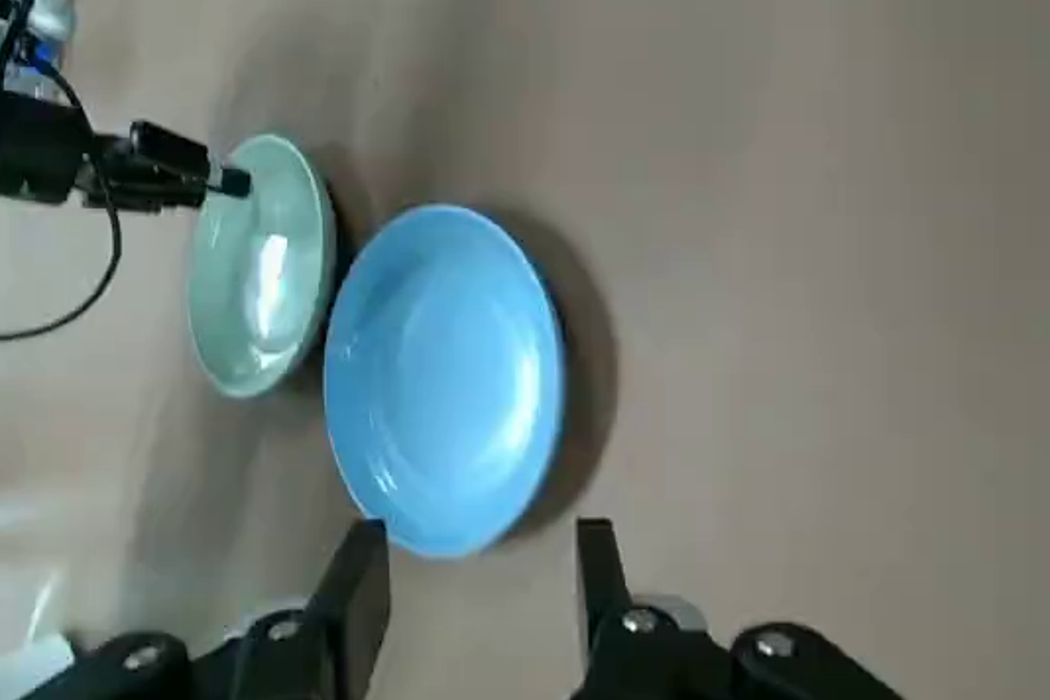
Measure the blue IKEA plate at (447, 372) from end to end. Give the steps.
Actual span ≈ 19.5 cm
Endpoints: (444, 207), (444, 557)
Span in pixels = 557 - 207 = 350 px
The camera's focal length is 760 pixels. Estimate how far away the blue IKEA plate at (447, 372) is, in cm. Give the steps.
Depth = focal length * actual span / span in pixels = 760 * 19.5 / 350 = 42.3 cm
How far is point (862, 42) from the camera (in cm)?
31.5
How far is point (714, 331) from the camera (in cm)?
34.9
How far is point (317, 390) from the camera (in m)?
0.546
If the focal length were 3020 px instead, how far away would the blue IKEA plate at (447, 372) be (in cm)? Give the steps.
Depth = focal length * actual span / span in pixels = 3020 * 19.5 / 350 = 168.3 cm
